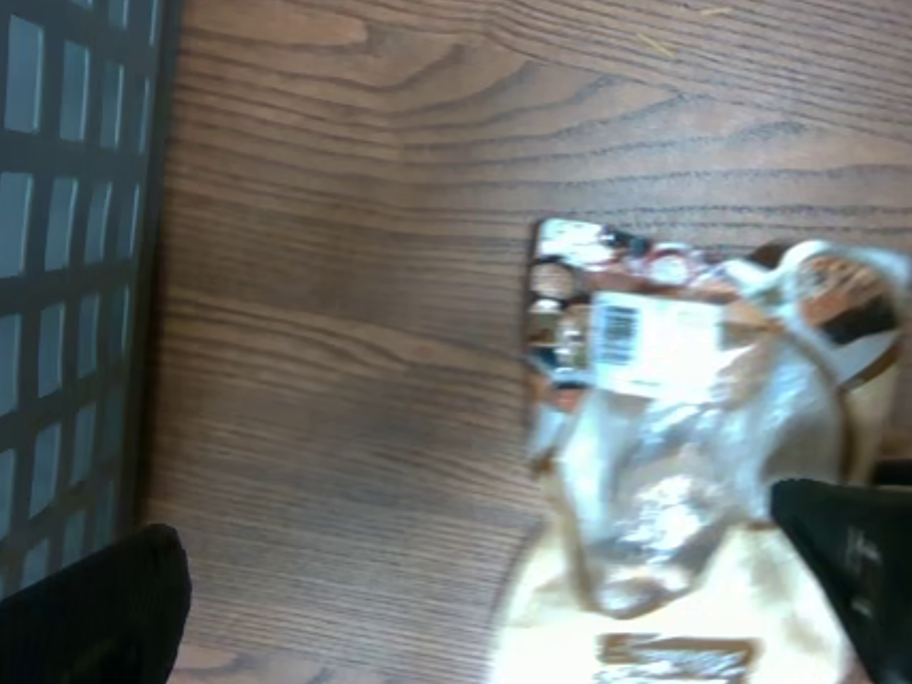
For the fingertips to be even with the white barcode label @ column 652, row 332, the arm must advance 0.190 m.
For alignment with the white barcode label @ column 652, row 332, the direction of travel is right.
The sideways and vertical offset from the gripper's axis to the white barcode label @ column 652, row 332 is 0.046 m right and 0.060 m down.
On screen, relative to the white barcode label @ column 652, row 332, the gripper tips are lower.
